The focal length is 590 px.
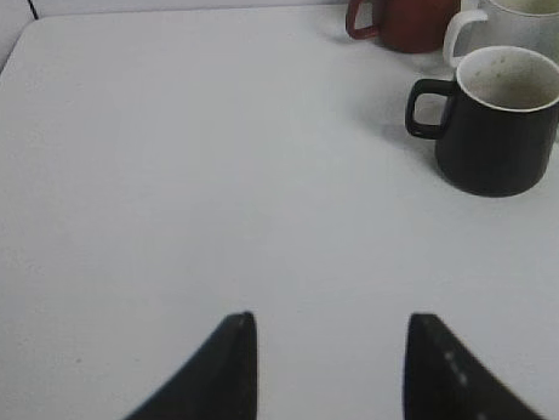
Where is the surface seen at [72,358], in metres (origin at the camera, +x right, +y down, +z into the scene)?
(-0.131, 0.094, 0.394)

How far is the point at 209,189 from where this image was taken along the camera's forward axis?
1.605 feet

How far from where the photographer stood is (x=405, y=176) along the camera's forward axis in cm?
48.5

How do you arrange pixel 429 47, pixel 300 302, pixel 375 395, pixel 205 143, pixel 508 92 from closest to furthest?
pixel 375 395, pixel 300 302, pixel 508 92, pixel 205 143, pixel 429 47

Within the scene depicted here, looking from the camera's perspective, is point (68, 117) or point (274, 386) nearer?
point (274, 386)

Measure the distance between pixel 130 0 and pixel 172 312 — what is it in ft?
1.361

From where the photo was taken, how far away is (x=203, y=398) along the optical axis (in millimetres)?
86

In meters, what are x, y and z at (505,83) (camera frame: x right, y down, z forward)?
(0.185, -0.104, 0.478)

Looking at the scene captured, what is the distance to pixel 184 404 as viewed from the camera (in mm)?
84

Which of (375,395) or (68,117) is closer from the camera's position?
(375,395)

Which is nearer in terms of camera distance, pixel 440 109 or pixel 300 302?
pixel 300 302

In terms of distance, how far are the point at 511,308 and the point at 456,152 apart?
5.13 inches

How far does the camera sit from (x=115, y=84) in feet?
1.949

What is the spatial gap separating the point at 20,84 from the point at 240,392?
0.580 meters

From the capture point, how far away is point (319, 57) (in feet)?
1.996

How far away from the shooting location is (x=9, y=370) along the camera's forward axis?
15.43 inches

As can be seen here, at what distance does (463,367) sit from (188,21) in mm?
635

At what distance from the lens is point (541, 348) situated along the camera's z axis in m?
0.375

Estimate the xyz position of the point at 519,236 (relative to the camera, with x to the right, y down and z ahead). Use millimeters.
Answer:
(179, 19, 437)

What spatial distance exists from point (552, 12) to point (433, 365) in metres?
0.537

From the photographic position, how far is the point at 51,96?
0.586m

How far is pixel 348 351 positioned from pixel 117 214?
0.213 m

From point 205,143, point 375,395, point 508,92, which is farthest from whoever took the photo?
point 205,143
